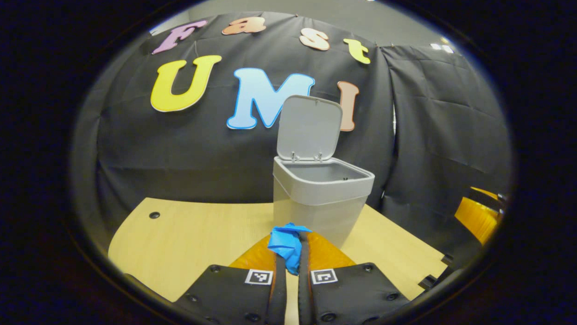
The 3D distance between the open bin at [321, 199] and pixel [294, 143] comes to 22 centimeters.
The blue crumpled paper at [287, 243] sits 10 centimeters from the camera.
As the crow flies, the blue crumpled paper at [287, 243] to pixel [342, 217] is 26 centimeters.
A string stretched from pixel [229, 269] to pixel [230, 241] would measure 44 centimeters.
